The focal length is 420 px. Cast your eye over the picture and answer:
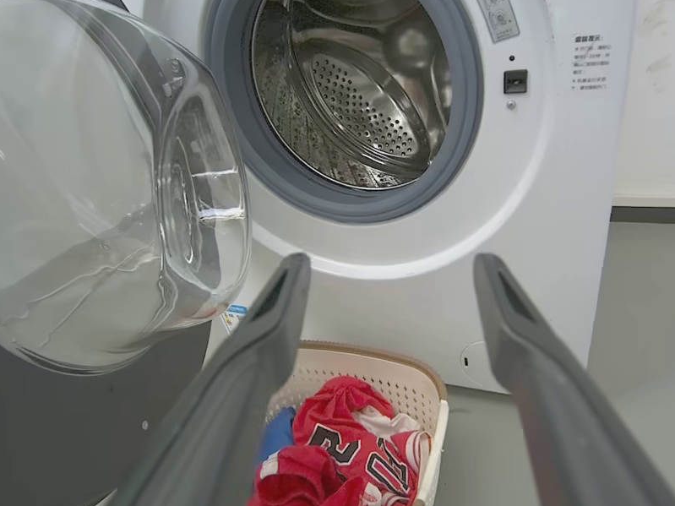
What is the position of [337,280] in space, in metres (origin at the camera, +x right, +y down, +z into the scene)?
(0.000, 0.038, 0.609)

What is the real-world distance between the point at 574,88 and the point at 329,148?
1.984 feet

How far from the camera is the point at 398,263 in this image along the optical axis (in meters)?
0.563

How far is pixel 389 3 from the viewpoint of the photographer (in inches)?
28.93

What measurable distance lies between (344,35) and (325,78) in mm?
99

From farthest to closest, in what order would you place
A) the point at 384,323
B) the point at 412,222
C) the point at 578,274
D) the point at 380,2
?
1. the point at 380,2
2. the point at 384,323
3. the point at 412,222
4. the point at 578,274

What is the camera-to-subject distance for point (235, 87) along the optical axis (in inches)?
21.56

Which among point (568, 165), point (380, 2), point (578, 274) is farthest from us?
point (380, 2)

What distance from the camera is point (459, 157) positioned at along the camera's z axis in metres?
0.448

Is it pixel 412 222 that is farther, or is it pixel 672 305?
pixel 672 305

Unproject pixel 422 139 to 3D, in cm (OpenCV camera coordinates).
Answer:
(17.6, -23.8, 84.4)

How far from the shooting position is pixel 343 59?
832mm

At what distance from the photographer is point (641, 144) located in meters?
0.842

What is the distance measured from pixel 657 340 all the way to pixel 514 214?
0.455 metres

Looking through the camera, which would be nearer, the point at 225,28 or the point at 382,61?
the point at 225,28

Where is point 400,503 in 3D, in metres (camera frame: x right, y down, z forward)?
(0.072, 0.286, 0.473)

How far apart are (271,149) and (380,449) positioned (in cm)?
43.1

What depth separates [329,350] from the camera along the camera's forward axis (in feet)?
2.003

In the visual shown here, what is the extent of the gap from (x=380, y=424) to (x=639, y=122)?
2.728 feet

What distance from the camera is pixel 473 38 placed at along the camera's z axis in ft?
1.253

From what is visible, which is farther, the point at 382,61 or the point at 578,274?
the point at 382,61

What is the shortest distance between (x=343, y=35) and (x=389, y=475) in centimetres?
76.3

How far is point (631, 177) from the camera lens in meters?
0.889
